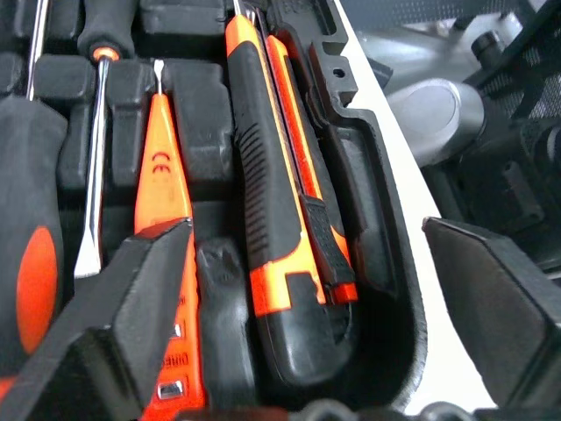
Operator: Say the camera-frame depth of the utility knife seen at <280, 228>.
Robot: Somewhere near 4.1 in.
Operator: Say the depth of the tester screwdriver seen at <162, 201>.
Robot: Somewhere near 4.2 in.
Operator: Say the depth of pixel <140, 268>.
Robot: Somewhere near 2.7 in.
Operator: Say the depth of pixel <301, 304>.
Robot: Somewhere near 3.8 in.
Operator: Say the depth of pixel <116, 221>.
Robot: Somewhere near 4.4 in.
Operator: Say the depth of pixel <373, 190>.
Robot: Somewhere near 4.9 in.
